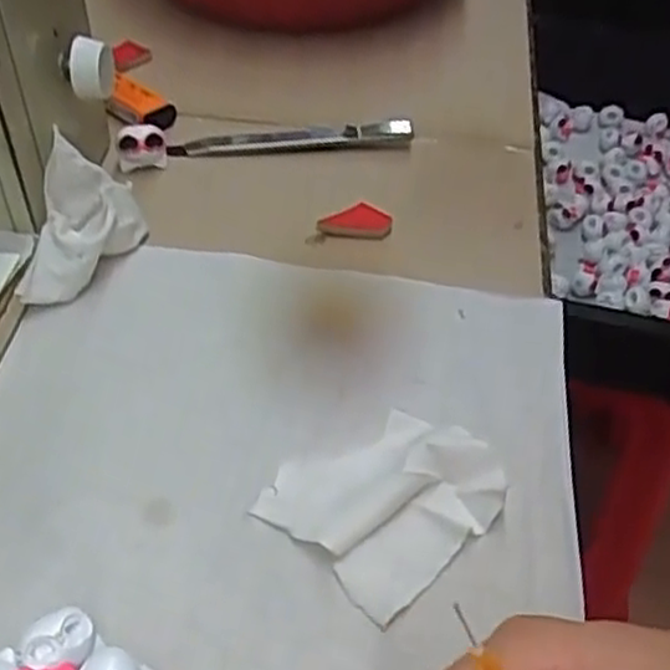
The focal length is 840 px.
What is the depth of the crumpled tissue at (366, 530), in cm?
31.6
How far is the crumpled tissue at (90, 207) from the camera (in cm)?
37.8
